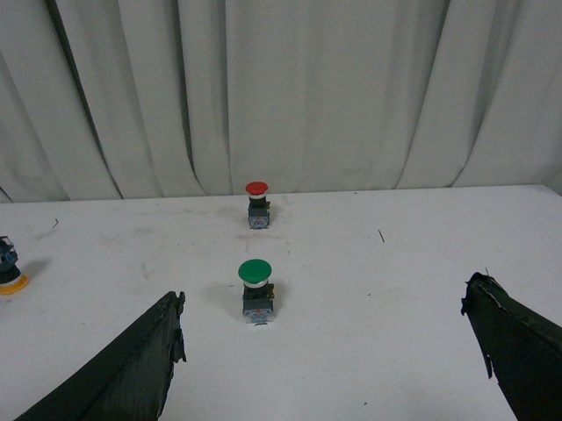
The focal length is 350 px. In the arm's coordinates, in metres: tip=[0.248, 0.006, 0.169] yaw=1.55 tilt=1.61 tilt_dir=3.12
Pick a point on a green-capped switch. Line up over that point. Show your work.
Green-capped switch: pixel (255, 292)
Spot straight below the gripper: below the picture
Gap right in the picture ≈ -0.044 m
Gap up in the picture ≈ 0.233 m
Picture right, in the arm's axes = (cos(yaw), sin(yaw)) = (cos(1.55), sin(1.55)) = (0.021, 1.000)
Picture up, in the arm's axes = (-sin(yaw), cos(yaw)) = (-1.000, 0.021)
Move = gap right × picture right + gap up × picture up = -0.044 × (0.021, 1.000) + 0.233 × (-1.000, 0.021) = (-0.234, -0.039) m
Goal = tip + move = (0.248, 0.006) + (-0.234, -0.039) = (0.014, -0.033) m
Length of the move = √((-0.234)² + (-0.039)²) = 0.237 m
Lined up before the move (within 0.02 m)? 0.237 ≥ 0.02, so no
